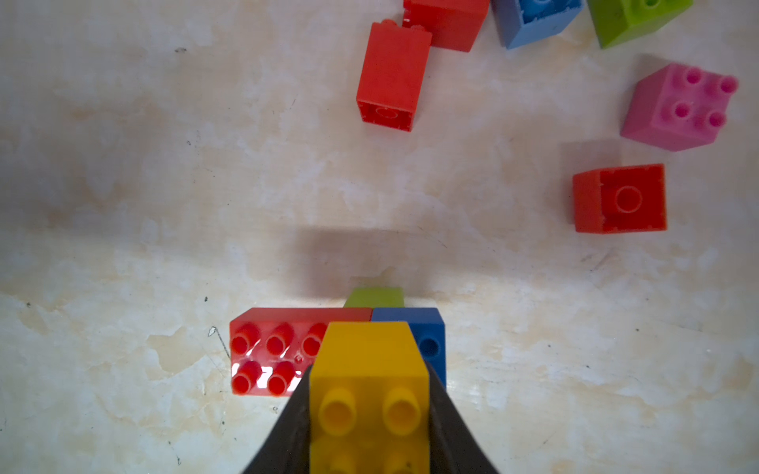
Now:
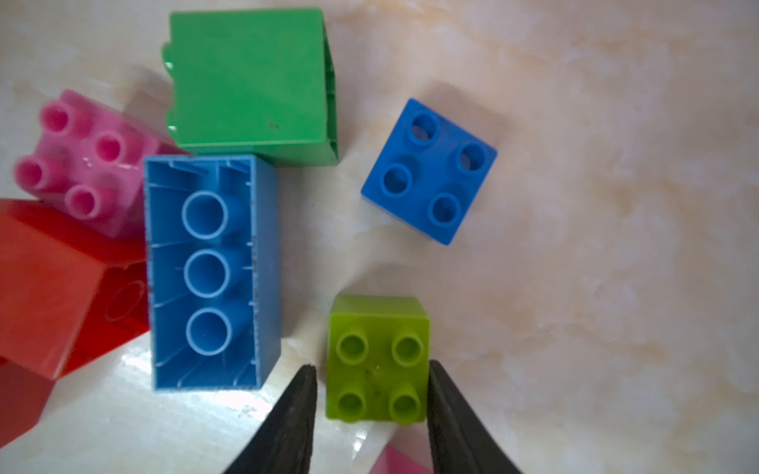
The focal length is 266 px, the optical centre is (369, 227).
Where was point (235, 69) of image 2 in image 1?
out of view
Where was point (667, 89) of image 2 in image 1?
out of view
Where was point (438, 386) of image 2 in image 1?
on the gripper
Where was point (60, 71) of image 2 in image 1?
out of view
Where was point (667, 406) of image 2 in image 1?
out of view
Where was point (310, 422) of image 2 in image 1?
on the gripper
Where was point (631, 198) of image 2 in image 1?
out of view
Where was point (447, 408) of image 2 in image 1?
on the gripper
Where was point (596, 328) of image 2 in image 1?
out of view
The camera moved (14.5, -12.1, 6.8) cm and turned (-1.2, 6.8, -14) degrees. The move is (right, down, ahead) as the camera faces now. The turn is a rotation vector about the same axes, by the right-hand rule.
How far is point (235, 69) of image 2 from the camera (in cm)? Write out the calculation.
In image 1: out of view, so can't triangulate
Estimated depth ≈ 6.8 cm
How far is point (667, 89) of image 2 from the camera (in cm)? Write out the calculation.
In image 1: out of view, so can't triangulate
Estimated depth ≈ 10.2 cm
